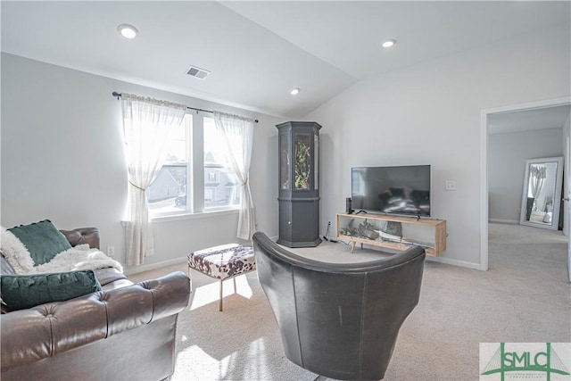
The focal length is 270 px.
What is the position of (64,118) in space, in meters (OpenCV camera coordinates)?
(-2.31, -0.76, 2.83)

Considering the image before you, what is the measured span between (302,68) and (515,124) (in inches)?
207

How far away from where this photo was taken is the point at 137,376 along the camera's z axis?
4.42 feet

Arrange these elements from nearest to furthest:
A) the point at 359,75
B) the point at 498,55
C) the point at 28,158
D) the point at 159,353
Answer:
1. the point at 159,353
2. the point at 28,158
3. the point at 498,55
4. the point at 359,75

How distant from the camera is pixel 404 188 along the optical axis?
3771 millimetres

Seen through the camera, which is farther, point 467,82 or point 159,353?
point 467,82

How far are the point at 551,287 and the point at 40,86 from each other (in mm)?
5575

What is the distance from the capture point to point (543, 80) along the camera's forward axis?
3.01 meters

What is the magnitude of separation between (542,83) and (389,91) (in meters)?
1.75

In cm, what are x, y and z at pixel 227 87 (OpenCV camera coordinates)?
(-83, -146, 384)

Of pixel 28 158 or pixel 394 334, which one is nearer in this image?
pixel 394 334

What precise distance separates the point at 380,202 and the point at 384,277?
3114 millimetres

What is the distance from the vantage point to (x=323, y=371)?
1.29m

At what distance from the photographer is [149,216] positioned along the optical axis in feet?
11.1

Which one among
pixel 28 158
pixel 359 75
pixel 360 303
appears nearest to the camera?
pixel 360 303

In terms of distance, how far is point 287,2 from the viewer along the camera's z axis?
2549 millimetres

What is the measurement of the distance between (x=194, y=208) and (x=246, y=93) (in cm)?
190

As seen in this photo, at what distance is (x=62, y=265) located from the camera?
81.1 inches

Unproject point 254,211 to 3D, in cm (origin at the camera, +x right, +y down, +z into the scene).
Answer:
(-53, 37, 466)

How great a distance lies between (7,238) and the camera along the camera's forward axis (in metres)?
1.90

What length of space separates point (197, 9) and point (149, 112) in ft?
4.67

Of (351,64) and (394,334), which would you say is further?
(351,64)

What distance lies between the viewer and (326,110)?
16.3ft
